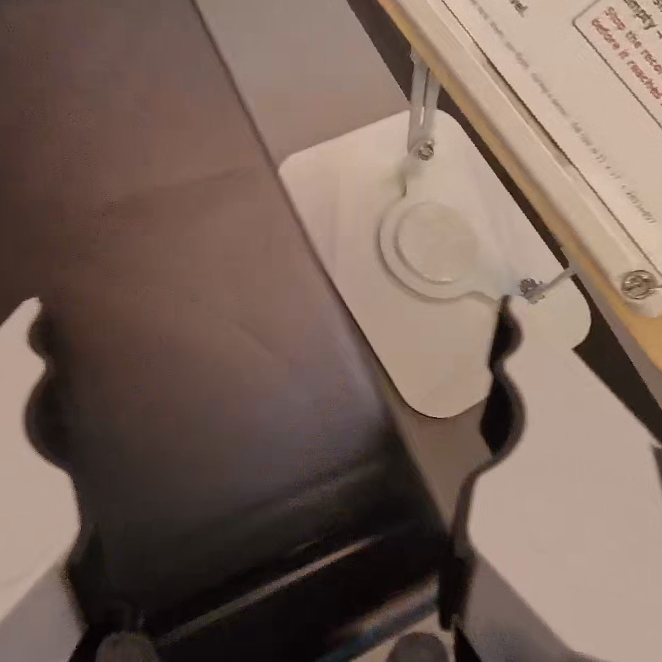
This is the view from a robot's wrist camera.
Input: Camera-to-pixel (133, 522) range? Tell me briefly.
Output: Somewhere near 129mm.
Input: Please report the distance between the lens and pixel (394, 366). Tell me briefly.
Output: The depth is 395mm.
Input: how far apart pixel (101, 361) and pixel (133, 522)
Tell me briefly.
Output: Looks like 41mm.
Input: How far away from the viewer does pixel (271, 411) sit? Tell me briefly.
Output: I'd say 146mm.
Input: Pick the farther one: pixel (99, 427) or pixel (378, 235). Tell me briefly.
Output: I think pixel (378, 235).
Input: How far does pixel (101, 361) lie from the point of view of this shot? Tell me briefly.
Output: About 140mm.
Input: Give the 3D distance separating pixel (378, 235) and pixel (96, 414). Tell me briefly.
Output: My estimate is 317mm.
